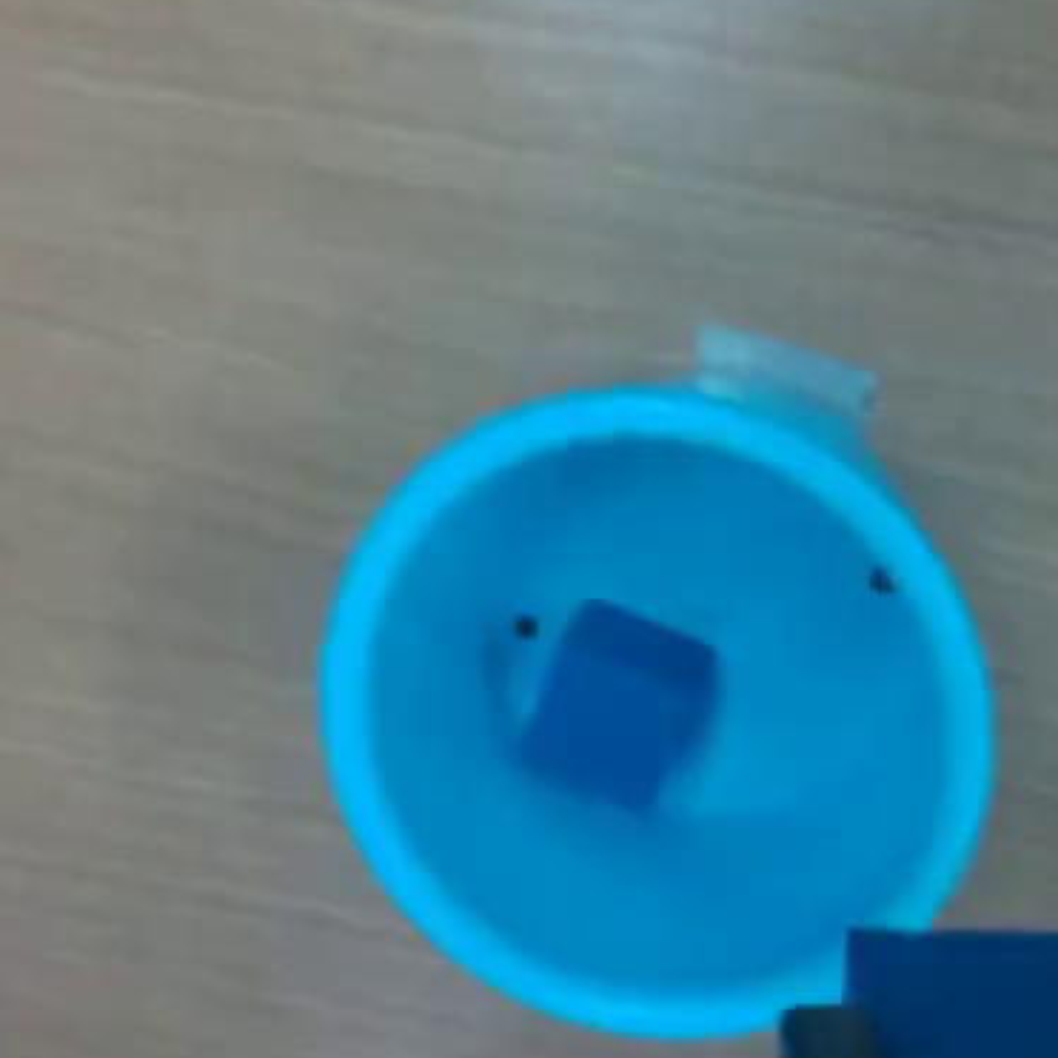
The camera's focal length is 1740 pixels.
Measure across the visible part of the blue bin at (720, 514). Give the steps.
Physical size ≈ 10.1 cm
Edges: (356, 834), (955, 588)
Apparent size = √((955 - 356)² + (834 - 588)²) = 648 px
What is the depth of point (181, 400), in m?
0.33
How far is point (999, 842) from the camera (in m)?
0.33
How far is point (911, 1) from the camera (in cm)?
29.7
